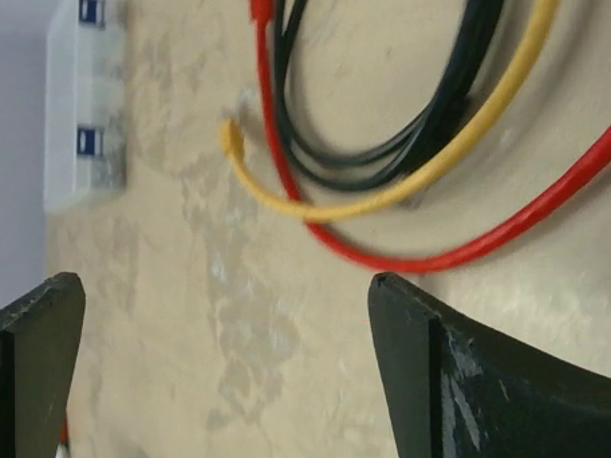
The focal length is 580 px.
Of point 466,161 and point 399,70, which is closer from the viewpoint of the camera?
point 466,161

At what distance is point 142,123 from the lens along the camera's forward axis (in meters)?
0.459

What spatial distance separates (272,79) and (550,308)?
17.6cm

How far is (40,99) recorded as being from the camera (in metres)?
0.810

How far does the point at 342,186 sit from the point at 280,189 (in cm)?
5.6

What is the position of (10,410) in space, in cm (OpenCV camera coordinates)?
(-5.0, 3.1, 9.3)

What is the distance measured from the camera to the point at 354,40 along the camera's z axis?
250 mm

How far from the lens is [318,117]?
0.879 ft

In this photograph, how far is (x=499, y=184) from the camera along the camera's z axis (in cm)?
19.1

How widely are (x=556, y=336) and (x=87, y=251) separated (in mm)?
504

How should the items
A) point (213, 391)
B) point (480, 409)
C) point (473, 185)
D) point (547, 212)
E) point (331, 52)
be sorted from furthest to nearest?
point (213, 391) > point (331, 52) > point (473, 185) > point (547, 212) > point (480, 409)

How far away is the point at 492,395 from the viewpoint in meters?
0.085

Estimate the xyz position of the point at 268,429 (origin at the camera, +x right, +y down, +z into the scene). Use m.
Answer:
(-0.019, 0.101, 0.295)

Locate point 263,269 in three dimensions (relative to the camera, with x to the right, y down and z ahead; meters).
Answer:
(-0.023, 0.021, 0.304)

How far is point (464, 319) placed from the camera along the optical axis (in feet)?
0.368

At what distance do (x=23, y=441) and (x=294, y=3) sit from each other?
24.1 cm

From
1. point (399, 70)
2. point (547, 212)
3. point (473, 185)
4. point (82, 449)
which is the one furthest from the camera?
point (82, 449)

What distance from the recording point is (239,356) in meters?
0.321

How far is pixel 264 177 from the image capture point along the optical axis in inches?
12.04

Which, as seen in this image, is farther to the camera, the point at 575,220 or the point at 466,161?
the point at 466,161

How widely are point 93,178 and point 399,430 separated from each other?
40.3 cm

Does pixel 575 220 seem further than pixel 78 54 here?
No

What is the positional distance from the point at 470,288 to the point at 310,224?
86 mm
